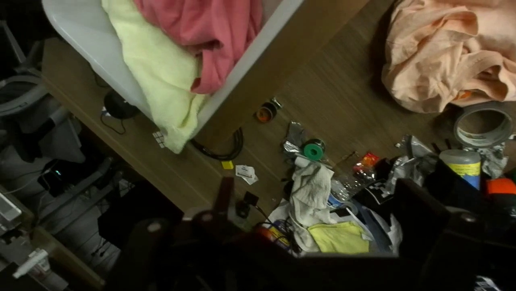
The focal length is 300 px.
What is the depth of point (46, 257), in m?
2.249
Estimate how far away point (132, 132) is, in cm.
106.7
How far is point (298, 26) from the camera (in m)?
0.349
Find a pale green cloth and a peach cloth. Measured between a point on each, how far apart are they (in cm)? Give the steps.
Pale green cloth: pixel (163, 67), depth ≈ 42.5 cm
Peach cloth: pixel (450, 49), depth ≈ 47.9 cm
Difference in the image plane ≈ 44.8 cm
Depth difference = 47.9 - 42.5 = 5.4 cm
Total distance = √(difference in the image plane² + depth difference²) = √(44.8² + 5.4²) = 45.1 cm
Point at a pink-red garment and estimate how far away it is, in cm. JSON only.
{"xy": [212, 25], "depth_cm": 31.2}
